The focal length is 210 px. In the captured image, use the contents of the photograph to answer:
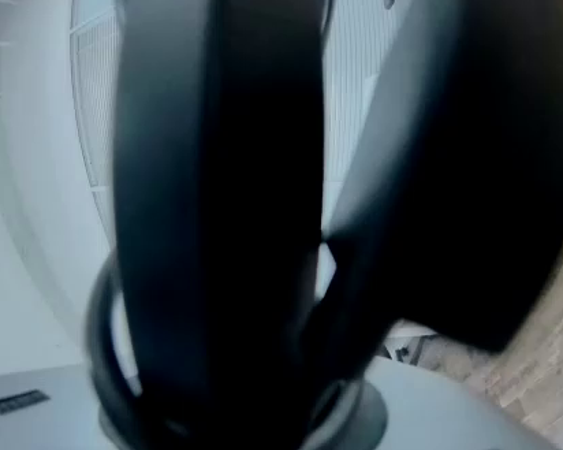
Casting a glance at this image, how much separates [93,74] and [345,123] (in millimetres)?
1387

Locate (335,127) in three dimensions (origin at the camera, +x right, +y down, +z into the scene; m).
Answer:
(0.245, -0.425, 0.863)

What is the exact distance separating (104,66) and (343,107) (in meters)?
1.270

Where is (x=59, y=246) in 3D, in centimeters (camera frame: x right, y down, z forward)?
(-201.6, 20.1, 124.9)

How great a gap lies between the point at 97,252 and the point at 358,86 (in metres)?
2.011

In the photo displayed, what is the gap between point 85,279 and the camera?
1396 mm

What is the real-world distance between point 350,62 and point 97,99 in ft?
4.357

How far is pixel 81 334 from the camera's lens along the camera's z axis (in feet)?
5.395

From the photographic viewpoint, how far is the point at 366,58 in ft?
2.355

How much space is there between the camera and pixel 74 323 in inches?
62.71

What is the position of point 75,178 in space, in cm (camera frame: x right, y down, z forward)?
(-138.6, -33.0, 98.3)

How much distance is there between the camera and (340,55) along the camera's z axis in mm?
721

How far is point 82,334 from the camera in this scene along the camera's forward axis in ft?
5.461

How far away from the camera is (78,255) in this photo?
127.3 centimetres

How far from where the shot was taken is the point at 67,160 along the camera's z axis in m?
0.926

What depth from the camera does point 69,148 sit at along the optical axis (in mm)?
891
